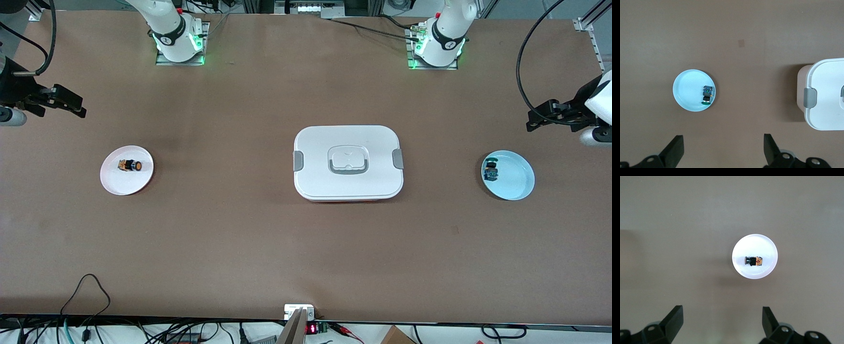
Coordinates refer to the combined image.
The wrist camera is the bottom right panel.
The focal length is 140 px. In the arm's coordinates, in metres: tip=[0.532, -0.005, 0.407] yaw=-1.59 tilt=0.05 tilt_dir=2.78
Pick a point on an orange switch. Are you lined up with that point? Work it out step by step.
Orange switch: pixel (753, 261)
Where the gripper would land: (731, 258)
Gap right in the picture ≈ 0.091 m
Gap up in the picture ≈ -0.006 m
Picture right, in the arm's axes = (cos(yaw), sin(yaw)) = (cos(-1.59), sin(-1.59)) = (-0.019, -1.000)
Picture up, in the arm's axes = (-sin(yaw), cos(yaw)) = (1.000, -0.019)
Move = gap right × picture right + gap up × picture up = 0.091 × (-0.019, -1.000) + (-0.006) × (1.000, -0.019) = (-0.008, -0.091) m
New position = tip + move = (0.532, -0.005) + (-0.008, -0.091) = (0.524, -0.096) m
Distance to move = √((-0.008)² + (-0.091)²) = 0.091 m
Lined up (within 0.02 m)? 0.091 ≥ 0.02, so no
